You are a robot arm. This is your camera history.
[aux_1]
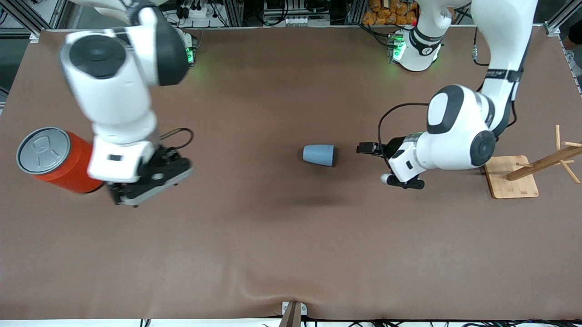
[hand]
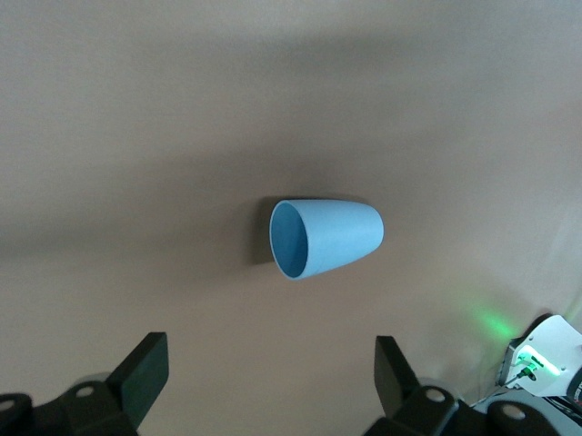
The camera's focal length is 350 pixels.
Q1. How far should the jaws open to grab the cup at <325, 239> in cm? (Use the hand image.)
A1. 6.8

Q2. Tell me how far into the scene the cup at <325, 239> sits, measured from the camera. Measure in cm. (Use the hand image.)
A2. 32.0

